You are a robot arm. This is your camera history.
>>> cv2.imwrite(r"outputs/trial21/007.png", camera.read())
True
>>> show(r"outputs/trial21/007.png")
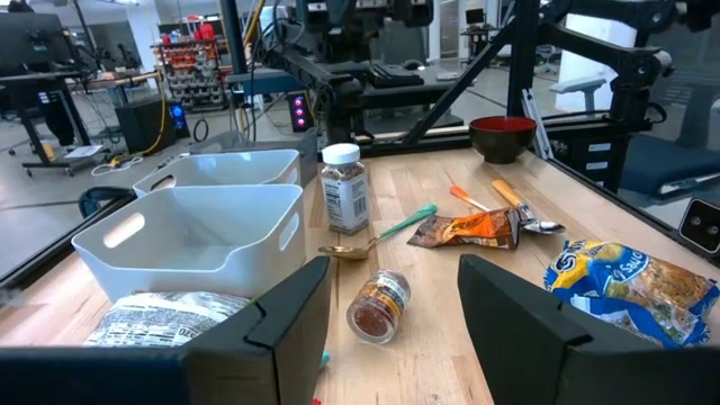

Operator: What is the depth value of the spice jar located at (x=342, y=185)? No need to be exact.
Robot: 429 millimeters.
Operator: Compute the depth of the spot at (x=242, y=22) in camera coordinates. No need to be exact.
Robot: 1170 millimeters.
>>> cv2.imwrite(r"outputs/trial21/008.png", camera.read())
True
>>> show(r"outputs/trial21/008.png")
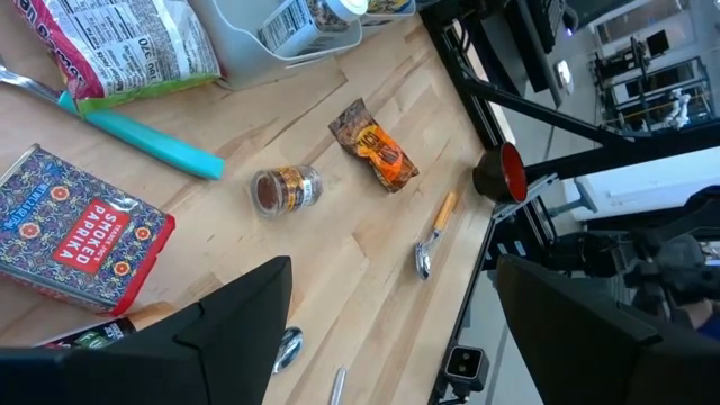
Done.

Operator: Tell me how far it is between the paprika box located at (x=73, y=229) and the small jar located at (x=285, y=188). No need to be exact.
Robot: 146 millimeters.
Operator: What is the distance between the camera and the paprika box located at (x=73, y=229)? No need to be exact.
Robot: 191 millimeters.
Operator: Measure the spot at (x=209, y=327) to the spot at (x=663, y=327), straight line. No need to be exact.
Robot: 81 millimeters.
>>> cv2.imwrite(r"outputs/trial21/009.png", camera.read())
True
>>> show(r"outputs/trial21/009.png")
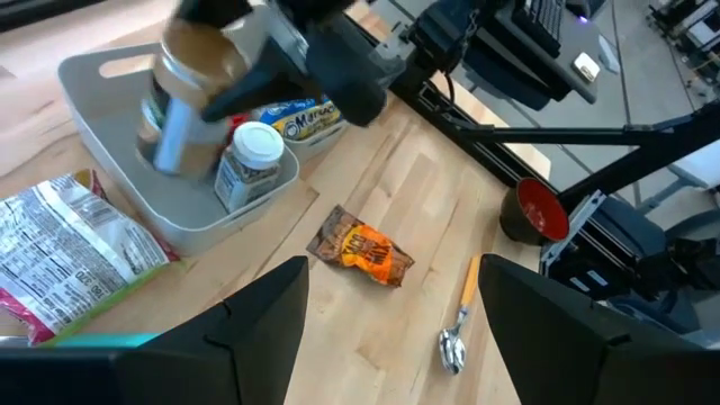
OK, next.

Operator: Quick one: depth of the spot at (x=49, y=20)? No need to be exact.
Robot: 402 millimeters.
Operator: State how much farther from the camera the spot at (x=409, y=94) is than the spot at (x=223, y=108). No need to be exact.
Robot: 410 millimeters.
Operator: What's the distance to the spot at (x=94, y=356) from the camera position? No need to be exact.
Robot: 35 millimeters.
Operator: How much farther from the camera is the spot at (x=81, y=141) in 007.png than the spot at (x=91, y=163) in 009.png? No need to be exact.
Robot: 3626 millimeters.
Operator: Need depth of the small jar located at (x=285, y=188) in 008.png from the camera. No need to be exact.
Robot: 304 millimeters.
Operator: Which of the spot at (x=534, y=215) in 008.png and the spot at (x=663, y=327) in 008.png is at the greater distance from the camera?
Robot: The spot at (x=534, y=215) in 008.png.
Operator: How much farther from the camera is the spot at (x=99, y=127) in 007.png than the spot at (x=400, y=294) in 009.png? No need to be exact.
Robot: 3834 millimeters.
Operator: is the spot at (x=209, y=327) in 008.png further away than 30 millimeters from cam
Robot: Yes.
